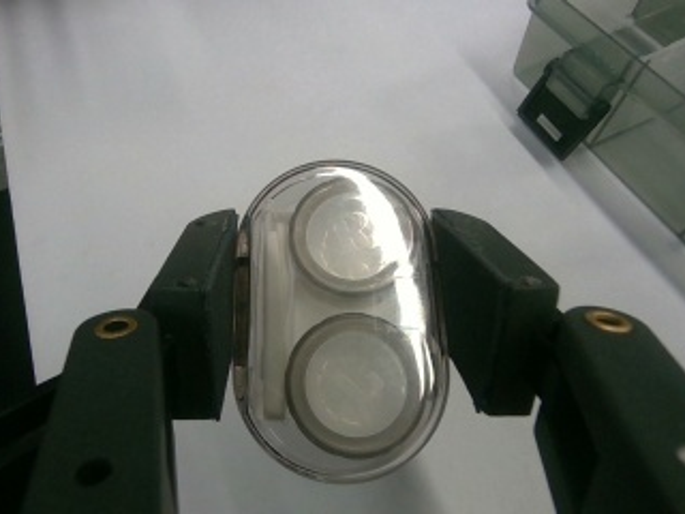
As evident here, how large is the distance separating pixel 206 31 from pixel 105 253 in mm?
128

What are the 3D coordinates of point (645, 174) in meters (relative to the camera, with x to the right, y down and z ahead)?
(0.102, -0.028, 0.166)

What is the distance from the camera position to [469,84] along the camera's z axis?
0.205 meters

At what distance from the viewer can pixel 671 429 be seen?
5.4 cm

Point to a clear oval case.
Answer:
(339,322)

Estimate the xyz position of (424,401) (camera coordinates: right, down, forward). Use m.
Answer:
(0.015, 0.026, 0.087)

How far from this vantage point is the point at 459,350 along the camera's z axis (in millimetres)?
90

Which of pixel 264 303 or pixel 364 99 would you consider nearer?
pixel 264 303

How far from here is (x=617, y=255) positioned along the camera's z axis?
0.167 metres

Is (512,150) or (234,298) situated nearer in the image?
(234,298)

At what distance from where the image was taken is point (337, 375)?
0.087 meters

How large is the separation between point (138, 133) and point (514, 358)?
0.597ft

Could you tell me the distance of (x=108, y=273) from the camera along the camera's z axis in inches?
6.59

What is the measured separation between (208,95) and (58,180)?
0.075 meters

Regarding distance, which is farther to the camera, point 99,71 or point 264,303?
point 99,71

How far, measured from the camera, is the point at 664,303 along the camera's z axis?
16.0cm

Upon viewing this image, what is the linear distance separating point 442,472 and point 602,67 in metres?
0.138

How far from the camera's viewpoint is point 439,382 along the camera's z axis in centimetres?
8.9
